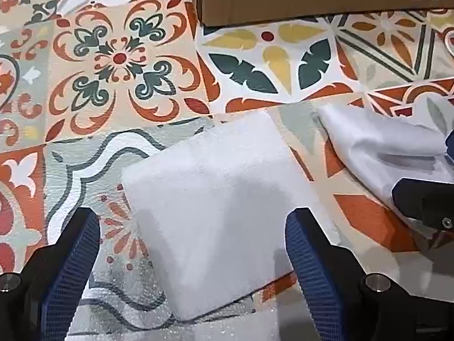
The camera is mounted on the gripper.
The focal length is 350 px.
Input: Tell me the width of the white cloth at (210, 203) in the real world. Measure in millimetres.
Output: 80 mm
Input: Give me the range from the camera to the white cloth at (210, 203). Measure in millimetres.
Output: 156 mm
